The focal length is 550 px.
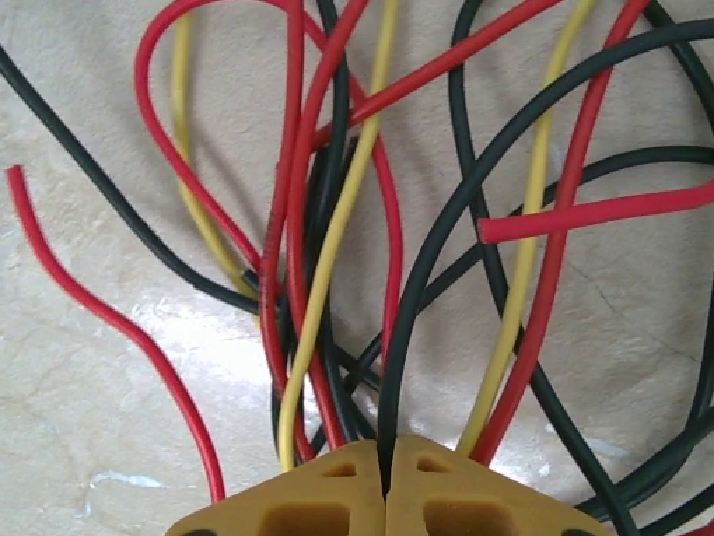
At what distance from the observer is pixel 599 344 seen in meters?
0.120

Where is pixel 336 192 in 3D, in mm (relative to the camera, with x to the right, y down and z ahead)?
(-4, -15, 108)

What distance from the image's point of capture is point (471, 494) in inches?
2.83

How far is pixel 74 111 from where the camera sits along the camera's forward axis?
13.5 cm

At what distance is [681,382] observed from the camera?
0.118 metres

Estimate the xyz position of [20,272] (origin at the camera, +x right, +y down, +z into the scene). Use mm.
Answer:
(-87, 1, 147)

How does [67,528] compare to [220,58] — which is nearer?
[220,58]

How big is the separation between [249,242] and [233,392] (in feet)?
0.129

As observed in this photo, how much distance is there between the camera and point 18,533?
0.163 meters

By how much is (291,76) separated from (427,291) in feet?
0.177

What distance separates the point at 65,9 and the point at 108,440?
0.108 metres

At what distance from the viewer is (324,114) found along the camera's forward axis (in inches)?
4.82

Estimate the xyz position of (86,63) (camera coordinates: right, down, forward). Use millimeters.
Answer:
(-64, -48, 132)

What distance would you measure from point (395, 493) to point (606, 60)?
73 mm

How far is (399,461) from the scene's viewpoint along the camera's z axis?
8.1 centimetres

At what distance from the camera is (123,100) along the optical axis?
13.2 centimetres

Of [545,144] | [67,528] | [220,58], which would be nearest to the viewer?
[545,144]

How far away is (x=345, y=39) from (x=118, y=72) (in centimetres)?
6.6

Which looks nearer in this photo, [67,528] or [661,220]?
[661,220]

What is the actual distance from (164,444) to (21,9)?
112 mm

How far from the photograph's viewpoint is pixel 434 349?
0.420 feet

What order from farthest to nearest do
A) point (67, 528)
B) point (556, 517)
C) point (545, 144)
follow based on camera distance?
point (67, 528), point (545, 144), point (556, 517)

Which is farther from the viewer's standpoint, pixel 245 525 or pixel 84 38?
pixel 84 38
